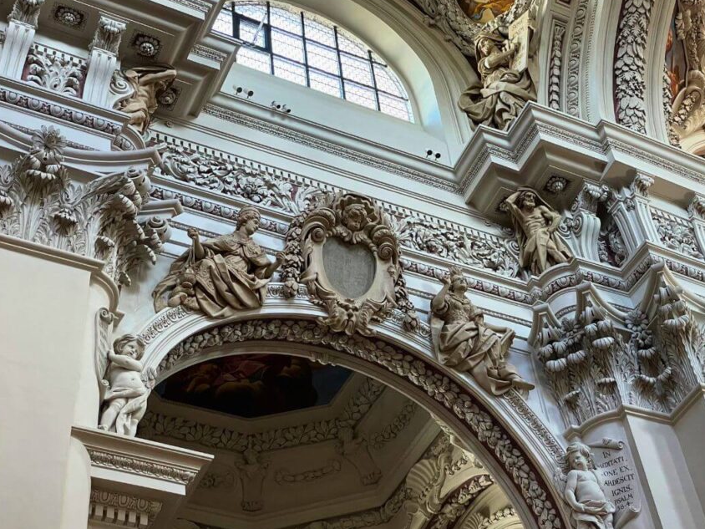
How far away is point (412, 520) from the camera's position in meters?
10.7

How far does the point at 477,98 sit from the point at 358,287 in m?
3.71

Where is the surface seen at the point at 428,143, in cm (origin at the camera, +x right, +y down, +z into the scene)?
(77, -124, 996)

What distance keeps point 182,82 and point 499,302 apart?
3.22m

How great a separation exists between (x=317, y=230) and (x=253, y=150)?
111cm

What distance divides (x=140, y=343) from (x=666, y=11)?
695cm

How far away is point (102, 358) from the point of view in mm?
5824

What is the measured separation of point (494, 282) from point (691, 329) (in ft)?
5.55

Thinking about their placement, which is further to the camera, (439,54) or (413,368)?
(439,54)

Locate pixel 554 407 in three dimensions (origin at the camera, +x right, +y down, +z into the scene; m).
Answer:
(1.60, 1.14, 7.73)

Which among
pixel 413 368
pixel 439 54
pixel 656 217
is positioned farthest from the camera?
pixel 439 54

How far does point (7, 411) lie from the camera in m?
4.95

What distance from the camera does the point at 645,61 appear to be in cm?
1015

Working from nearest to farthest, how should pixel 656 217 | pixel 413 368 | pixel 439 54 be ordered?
pixel 413 368, pixel 656 217, pixel 439 54

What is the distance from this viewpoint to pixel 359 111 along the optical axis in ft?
32.0

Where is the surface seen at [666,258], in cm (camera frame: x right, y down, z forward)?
(278, -5, 857)

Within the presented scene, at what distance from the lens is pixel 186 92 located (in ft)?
26.2

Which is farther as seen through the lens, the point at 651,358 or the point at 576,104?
the point at 576,104

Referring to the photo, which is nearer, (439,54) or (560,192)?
(560,192)

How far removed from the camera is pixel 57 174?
6.04 meters

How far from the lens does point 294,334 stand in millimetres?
7250

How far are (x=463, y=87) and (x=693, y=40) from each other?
2847 mm

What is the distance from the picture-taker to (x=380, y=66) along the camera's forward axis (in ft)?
36.1
